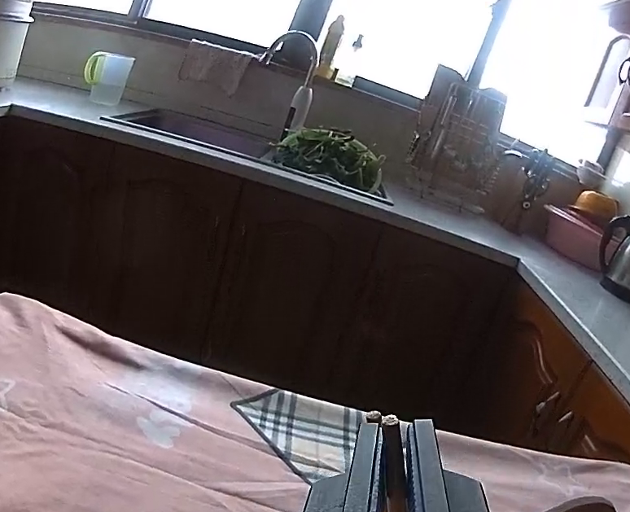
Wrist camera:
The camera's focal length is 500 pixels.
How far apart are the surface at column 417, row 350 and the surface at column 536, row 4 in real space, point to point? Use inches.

57

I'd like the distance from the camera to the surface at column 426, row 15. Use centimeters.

172

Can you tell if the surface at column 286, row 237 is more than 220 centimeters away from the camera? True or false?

False.

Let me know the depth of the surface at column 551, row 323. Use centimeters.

96

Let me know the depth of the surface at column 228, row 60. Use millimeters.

1594

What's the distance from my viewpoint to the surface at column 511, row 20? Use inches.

67

